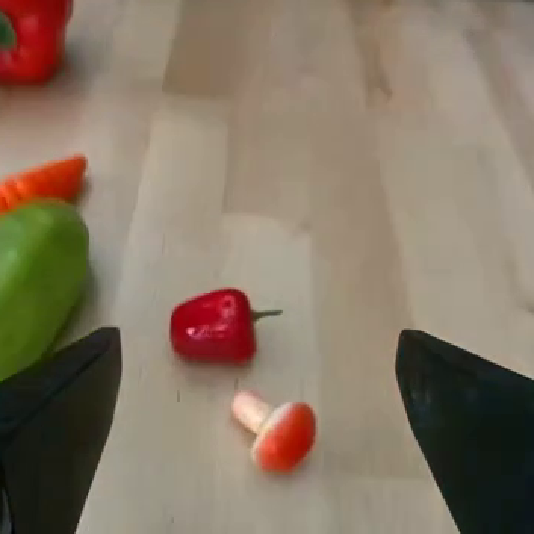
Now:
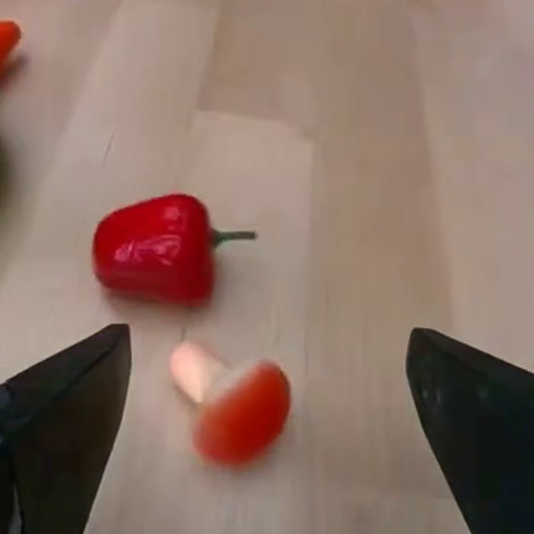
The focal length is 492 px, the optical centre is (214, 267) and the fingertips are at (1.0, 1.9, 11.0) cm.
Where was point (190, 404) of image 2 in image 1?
[248, 434]
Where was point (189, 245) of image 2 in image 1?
[239, 324]
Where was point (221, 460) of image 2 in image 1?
[272, 472]
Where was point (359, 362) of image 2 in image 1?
[358, 395]
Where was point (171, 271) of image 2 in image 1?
[229, 344]
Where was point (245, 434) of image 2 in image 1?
[291, 451]
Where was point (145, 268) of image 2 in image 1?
[212, 343]
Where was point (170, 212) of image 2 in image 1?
[224, 302]
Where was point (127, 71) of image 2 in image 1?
[167, 185]
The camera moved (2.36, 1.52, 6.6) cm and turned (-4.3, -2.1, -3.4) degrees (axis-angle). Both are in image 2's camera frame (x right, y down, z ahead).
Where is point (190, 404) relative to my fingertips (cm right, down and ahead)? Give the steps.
Same point in image 1: (248, 434)
Lens distortion: small
Without the rotation = (248, 434) rotated by (4.3, 2.1, 3.4) degrees = (257, 396)
Parallax in x = 257 − 190 = 67 px
Pixels from centre = 257 − 214 = 43 px
Depth = (focal length × move right − pixels from centre × move ahead) ÷ parallax = (492 × 2.36 − 43 × 6.6) ÷ 67 = (1161.12 − 283.8) ÷ 67 = 877.32 ÷ 67 = 13.1 cm
Right of the camera = (x − centre x) × depth ÷ focal length = (190 − 214) × 13.1 ÷ 492 = -0.6 cm
Down from the camera = (y − centre y) × depth ÷ focal length = (404 − 267) × 13.1 ÷ 492 = 3.6 cm
Offset = (right, down, depth) − fingertips = (-0.6, 3.6, 13.1) − (1.0, 1.9, 11.0) = (-1.6, 1.7, 2.1) cm
Would closing now pinch that exact spot? no
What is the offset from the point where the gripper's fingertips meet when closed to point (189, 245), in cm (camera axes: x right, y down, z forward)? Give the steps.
Same point in image 1: (239, 324)
Lens distortion: small
Without the rotation = (239, 324) rotated by (4.3, 2.1, 3.4) degrees = (255, 289)
Parallax in x = 255 − 189 = 66 px
Pixels from centre = 255 − 214 = 41 px
Depth = (focal length × move right − pixels from centre × move ahead) ÷ parallax = (492 × 2.36 − 41 × 6.6) ÷ 66 = (1161.12 − 270.6) ÷ 66 = 890.52 ÷ 66 = 13.5 cm
Right of the camera = (x − centre x) × depth ÷ focal length = (189 − 214) × 13.5 ÷ 492 = -0.7 cm
Down from the camera = (y − centre y) × depth ÷ focal length = (245 − 267) × 13.5 ÷ 492 = -0.6 cm
Offset = (right, down, depth) − fingertips = (-0.7, -0.6, 13.5) − (1.0, 1.9, 11.0) = (-1.7, -2.5, 2.5) cm
Would closing now pinch that exact spot? no
